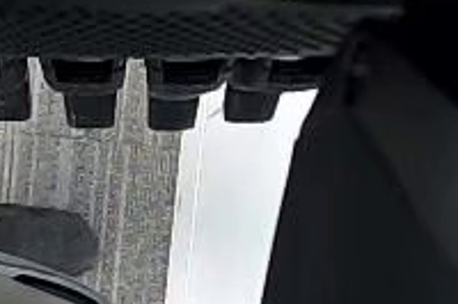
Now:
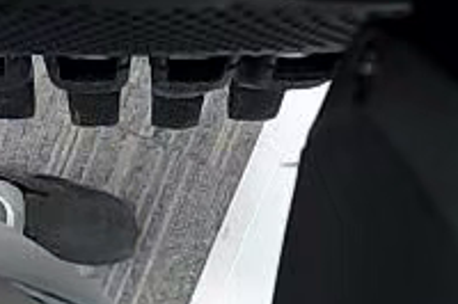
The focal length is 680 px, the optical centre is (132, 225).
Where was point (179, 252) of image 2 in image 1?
[143, 239]
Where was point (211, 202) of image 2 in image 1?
[159, 182]
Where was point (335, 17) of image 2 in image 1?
on the gripper
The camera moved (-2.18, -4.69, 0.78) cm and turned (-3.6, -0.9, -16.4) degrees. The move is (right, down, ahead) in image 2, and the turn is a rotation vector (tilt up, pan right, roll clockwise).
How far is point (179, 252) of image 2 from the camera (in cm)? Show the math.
In image 1: (143, 239)
Lens distortion: small
Corrected for the turn = (143, 239) rotated by (3.6, 0.9, 16.4) degrees = (155, 201)
Parallax in y = 201 - 252 = -51 px
Pixels from centre = 201 - 225 = -24 px
Depth = (focal length * move down - pixels from centre * move ahead) / parallax = (680 * (-4.69) - (-24) * 0.78) / (-51) = (-3189.2 - (-18.72)) / (-51) = -3170.48 / (-51) = 62.2 cm
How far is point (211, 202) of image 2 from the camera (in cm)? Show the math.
In image 1: (159, 182)
Lens distortion: small
Corrected for the turn = (159, 182) rotated by (3.6, 0.9, 16.4) degrees = (187, 150)
Parallax in y = 150 - 202 = -52 px
Pixels from centre = 150 - 225 = -75 px
Depth = (focal length * move down - pixels from centre * move ahead) / parallax = (680 * (-4.69) - (-75) * 0.78) / (-52) = (-3189.2 - (-58.5)) / (-52) = -3130.7 / (-52) = 60.2 cm
